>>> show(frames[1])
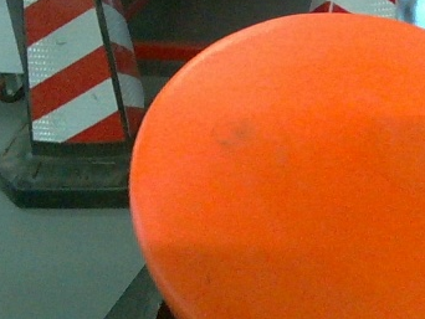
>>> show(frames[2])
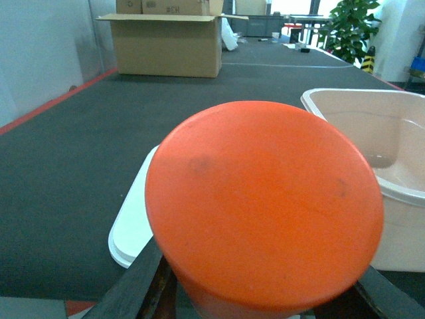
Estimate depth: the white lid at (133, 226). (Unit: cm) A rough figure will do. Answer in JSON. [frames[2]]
{"result_cm": 39}
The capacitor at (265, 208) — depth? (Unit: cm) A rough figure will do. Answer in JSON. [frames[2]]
{"result_cm": 6}
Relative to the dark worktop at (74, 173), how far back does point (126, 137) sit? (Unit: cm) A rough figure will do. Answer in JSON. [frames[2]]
{"result_cm": 15}
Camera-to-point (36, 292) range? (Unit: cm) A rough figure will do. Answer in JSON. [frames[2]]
{"result_cm": 33}
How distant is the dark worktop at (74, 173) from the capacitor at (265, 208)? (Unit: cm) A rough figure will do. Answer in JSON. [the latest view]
{"result_cm": 55}
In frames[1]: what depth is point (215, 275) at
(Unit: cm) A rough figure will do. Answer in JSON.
{"result_cm": 7}
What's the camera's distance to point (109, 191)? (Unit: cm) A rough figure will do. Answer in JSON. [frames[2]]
{"result_cm": 48}
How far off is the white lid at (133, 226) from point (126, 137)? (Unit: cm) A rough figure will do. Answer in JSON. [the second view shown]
{"result_cm": 34}
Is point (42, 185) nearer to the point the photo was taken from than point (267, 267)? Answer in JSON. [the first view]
{"result": false}
